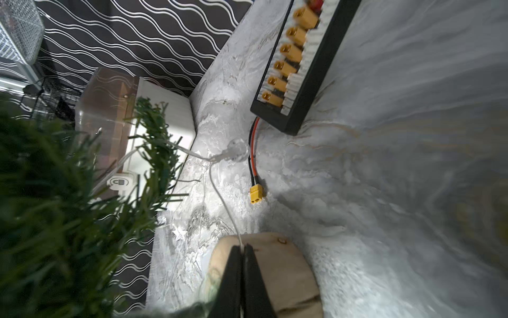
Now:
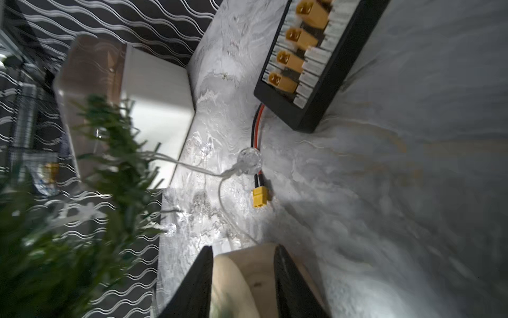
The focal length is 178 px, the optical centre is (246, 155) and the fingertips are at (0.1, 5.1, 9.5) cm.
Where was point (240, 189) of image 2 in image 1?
[238, 193]
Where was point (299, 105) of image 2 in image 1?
[284, 114]
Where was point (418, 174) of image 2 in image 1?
[366, 151]
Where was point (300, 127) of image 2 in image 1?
[287, 130]
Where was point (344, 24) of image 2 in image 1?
[312, 58]
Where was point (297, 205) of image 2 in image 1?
[287, 194]
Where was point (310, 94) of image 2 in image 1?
[292, 105]
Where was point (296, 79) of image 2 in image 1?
[282, 96]
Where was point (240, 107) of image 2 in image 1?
[238, 124]
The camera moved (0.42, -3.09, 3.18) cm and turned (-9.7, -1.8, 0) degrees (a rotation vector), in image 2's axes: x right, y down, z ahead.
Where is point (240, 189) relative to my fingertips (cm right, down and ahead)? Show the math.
Same point in image 1: (238, 193)
Lens distortion: small
Without the rotation = (238, 193) rotated by (9.7, 1.8, 0) degrees = (244, 162)
Parallax in y = 162 − 189 = -27 px
Pixels from centre = 162 − 155 = 7 px
Depth = (focal length × move down − pixels from centre × move ahead) ÷ parallax = (178 × (-3.09) − 7 × 3.18) ÷ (-27) = (-550.02 − 22.26) ÷ (-27) = -572.28 ÷ (-27) = 21.2 cm
Right of the camera ≈ -0.6 cm
Down from the camera ≈ 3.7 cm
Offset = (right, down, depth) − fingertips = (-0.6, 3.7, 21.2) − (0.1, 5.1, 9.5) = (-0.7, -1.4, 11.7) cm
If I closed now, would that point be between the fingertips? no
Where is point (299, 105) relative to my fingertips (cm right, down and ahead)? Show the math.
Same point in image 1: (284, 114)
Lens distortion: small
Without the rotation = (284, 114) rotated by (9.7, 1.8, 0) degrees = (292, 80)
Parallax in y = 80 − 105 = -25 px
Pixels from centre = 80 − 155 = -75 px
Depth = (focal length × move down − pixels from centre × move ahead) ÷ parallax = (178 × (-3.09) − (-75) × 3.18) ÷ (-25) = (-550.02 − (-238.5)) ÷ (-25) = -311.52 ÷ (-25) = 12.5 cm
Right of the camera ≈ 3.7 cm
Down from the camera ≈ -3.3 cm
Offset = (right, down, depth) − fingertips = (3.7, -3.3, 12.5) − (0.1, 5.1, 9.5) = (3.6, -8.4, 3.0) cm
If I closed now, would that point be between the fingertips? no
